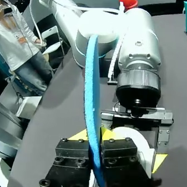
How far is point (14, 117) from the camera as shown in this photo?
0.663 metres

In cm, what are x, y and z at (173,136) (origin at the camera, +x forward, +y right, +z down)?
(18.6, 16.0, 8.9)

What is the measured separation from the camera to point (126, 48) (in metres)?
0.218

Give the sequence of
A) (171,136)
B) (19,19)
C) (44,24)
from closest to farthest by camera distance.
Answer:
(171,136)
(19,19)
(44,24)

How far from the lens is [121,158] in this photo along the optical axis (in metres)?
0.076

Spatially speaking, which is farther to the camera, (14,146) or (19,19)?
(19,19)

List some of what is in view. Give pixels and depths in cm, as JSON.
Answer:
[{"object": "insole", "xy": [92, 96], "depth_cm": 9.1}]

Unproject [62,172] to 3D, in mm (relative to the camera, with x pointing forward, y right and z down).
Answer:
(65, -21, 54)

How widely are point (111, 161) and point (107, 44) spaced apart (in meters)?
0.252

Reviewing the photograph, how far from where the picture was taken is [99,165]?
0.088 meters

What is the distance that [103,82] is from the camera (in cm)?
36.0

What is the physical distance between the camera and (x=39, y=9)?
204.4cm

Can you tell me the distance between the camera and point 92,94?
0.091m

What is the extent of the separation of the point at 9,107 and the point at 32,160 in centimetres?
85.6

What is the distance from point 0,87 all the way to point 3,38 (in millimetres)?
456

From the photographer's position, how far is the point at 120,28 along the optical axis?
24.1cm

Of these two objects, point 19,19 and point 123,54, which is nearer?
point 123,54

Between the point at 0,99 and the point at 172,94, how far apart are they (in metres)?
1.167
